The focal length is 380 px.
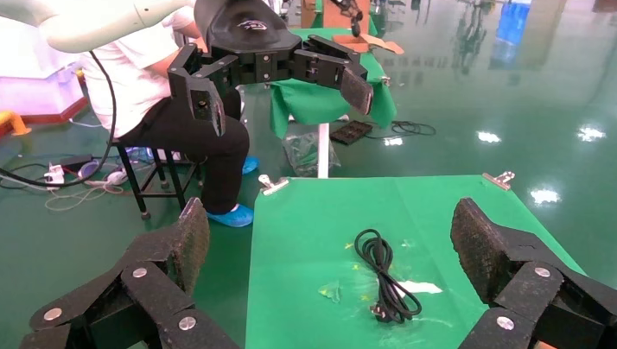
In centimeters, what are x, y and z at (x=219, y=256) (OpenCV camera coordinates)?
(-40.0, 37.2, 168.3)

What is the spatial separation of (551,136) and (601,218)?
87.0 centimetres

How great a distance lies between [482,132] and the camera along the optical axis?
2.614 m

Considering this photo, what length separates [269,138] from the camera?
2.595 metres

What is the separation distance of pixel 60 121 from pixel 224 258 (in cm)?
199.8

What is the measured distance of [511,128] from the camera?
2.648 metres

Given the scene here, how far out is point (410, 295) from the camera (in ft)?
2.128

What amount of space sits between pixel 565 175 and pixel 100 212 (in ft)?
8.410

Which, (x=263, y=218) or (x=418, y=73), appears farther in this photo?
(x=418, y=73)

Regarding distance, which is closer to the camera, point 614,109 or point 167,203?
point 167,203

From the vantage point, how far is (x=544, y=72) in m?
3.544

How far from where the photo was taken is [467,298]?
64.6cm

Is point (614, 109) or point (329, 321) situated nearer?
point (329, 321)

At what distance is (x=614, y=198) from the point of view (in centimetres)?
197.2

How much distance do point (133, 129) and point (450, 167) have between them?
5.822 feet

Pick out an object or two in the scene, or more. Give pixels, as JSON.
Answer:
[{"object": "power cord", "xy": [385, 275]}]

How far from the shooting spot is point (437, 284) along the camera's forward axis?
67.5 cm

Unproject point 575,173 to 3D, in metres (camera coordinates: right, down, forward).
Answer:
(1.542, -0.007, 2.175)
